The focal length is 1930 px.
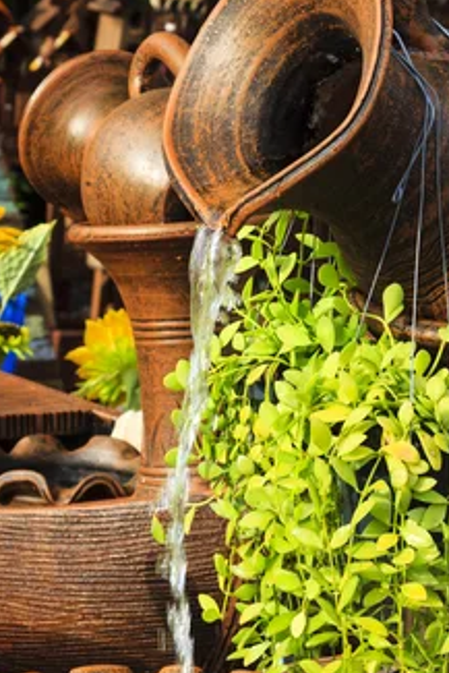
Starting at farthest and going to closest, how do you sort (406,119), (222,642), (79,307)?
(79,307)
(222,642)
(406,119)

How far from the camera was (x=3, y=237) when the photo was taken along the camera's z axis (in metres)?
3.62

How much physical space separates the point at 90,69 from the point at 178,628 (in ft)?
3.29

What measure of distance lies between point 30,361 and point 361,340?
3006 millimetres

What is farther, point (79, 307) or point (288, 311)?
point (79, 307)

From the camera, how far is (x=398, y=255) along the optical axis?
1842mm

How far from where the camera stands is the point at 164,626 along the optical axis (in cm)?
232

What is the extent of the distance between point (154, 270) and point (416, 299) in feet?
2.27

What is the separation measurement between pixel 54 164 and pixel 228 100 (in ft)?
3.72

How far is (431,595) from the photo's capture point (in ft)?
5.94

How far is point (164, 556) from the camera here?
2.26 m

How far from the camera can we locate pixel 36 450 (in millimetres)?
2853

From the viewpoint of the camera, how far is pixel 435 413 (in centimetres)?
177

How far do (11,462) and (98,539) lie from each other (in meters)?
0.55

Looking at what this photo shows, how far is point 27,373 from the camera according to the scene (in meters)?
4.93

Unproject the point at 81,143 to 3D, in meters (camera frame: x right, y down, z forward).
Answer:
(-0.21, -0.28, 2.84)

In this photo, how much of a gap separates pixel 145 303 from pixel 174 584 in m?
0.48

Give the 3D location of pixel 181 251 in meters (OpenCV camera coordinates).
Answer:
(-0.06, -0.11, 2.47)

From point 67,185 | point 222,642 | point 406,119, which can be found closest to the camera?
point 406,119

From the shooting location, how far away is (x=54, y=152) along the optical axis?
2.89 metres

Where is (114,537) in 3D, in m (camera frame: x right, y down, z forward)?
(-0.13, 0.24, 2.28)

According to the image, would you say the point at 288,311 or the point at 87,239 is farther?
the point at 87,239
